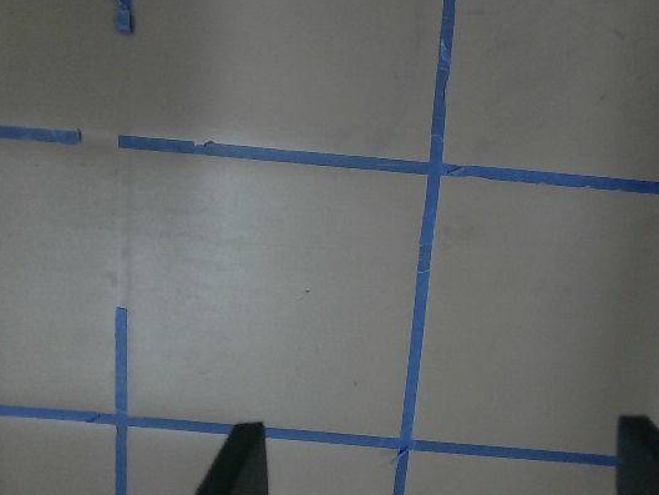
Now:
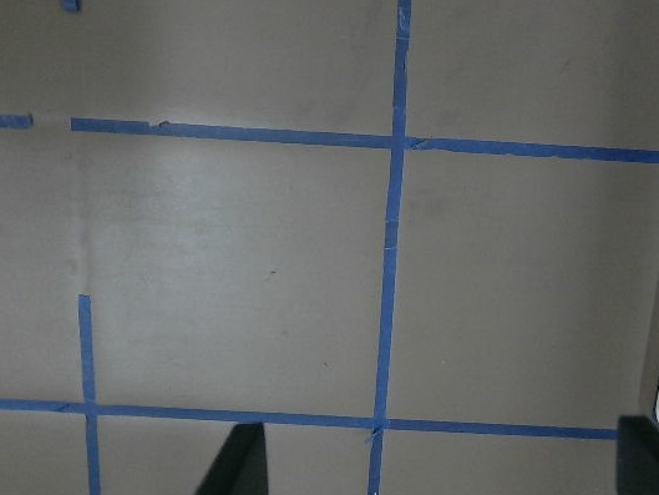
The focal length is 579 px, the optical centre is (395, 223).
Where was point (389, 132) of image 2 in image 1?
[426, 159]
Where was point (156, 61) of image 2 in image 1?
[204, 84]
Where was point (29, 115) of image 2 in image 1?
[78, 131]
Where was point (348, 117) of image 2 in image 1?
[387, 143]
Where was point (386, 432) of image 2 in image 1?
[412, 453]
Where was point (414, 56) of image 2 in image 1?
[453, 86]
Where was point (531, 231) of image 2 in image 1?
[561, 259]
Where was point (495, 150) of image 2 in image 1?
[529, 179]
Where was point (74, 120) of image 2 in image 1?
[121, 137]
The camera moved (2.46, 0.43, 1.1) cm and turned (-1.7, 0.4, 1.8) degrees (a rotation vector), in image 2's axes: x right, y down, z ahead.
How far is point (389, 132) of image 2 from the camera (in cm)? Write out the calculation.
Match in image 1: (426, 159)
Lens distortion: small
Without the rotation = (426, 159) rotated by (1.7, -0.4, -1.8) degrees = (420, 141)
Parallax in x = 420 − 389 = 31 px
Pixels from centre = 420 − 395 = 25 px
Depth = (focal length × move right − pixels from centre × move ahead) ÷ parallax = (579 × 2.46 − 25 × 1.1) ÷ 31 = (1424.34 − 27.5) ÷ 31 = 1396.84 ÷ 31 = 45.1 cm
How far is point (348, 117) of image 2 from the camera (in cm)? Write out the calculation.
Match in image 1: (387, 143)
Lens distortion: small
Without the rotation = (387, 143) rotated by (1.7, -0.4, -1.8) degrees = (380, 126)
Parallax in x = 380 − 348 = 32 px
Pixels from centre = 380 − 395 = -15 px
Depth = (focal length × move right − pixels from centre × move ahead) ÷ parallax = (579 × 2.46 − (-15) × 1.1) ÷ 32 = (1424.34 − (-16.5)) ÷ 32 = 1440.84 ÷ 32 = 45.0 cm
